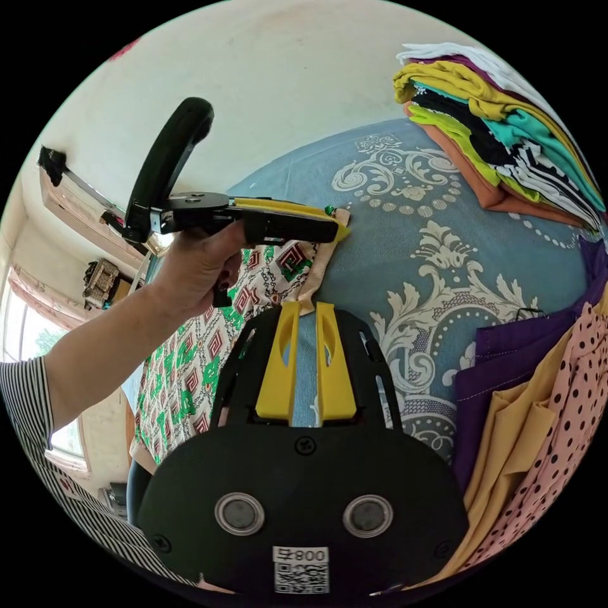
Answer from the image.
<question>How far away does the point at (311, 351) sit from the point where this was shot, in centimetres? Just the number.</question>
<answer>19.4</answer>
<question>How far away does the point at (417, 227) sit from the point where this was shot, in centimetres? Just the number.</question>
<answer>18.2</answer>
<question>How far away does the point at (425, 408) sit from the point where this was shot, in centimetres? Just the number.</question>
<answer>11.8</answer>
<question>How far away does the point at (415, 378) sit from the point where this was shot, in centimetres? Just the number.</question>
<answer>13.3</answer>
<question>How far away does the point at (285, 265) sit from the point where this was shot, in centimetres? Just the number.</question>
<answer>24.9</answer>
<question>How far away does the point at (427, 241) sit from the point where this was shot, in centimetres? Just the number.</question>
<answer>17.0</answer>
